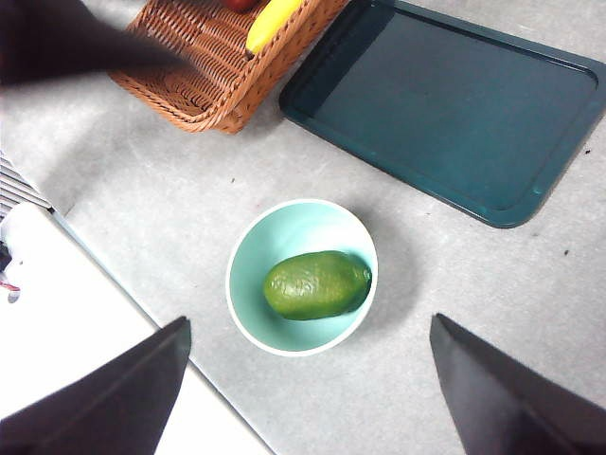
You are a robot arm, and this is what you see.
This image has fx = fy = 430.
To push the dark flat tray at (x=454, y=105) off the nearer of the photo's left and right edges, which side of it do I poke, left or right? left
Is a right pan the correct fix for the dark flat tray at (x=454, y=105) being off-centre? yes
